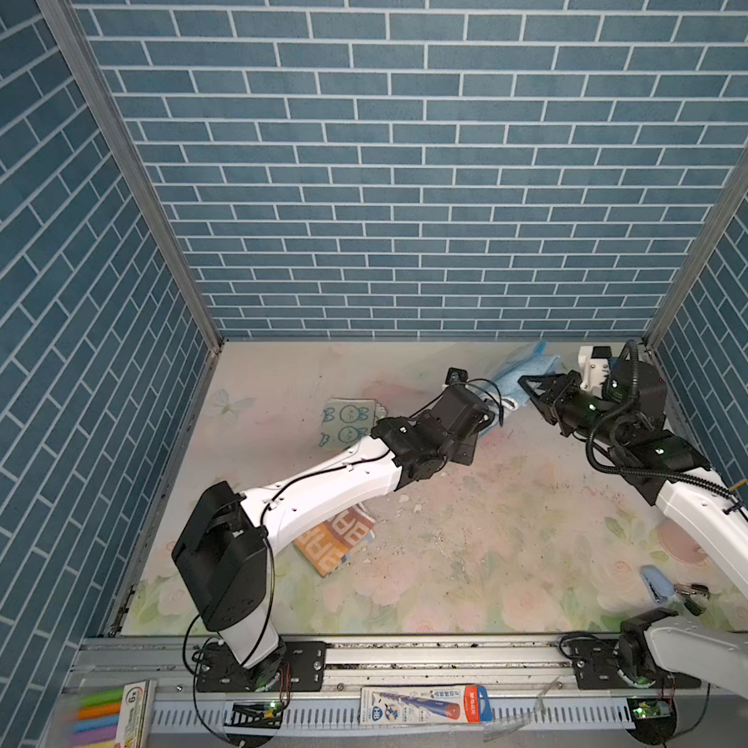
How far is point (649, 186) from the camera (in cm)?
94.4
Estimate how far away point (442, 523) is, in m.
0.913
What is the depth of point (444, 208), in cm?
97.7
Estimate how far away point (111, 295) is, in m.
0.853
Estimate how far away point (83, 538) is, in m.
0.771
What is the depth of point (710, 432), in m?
1.044
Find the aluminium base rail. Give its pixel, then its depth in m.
(720, 695), 0.728 m
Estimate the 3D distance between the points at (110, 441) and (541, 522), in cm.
83.6
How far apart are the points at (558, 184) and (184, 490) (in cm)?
100.4
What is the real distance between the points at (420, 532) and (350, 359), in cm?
50.4
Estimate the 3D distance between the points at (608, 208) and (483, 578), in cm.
80.4
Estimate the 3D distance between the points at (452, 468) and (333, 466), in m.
0.504
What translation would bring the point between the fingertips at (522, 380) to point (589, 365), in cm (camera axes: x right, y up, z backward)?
9.4, 2.3, 5.1
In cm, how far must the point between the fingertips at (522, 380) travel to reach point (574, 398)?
11.3
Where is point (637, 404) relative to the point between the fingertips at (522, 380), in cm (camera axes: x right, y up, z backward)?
9.7, -2.9, 19.9
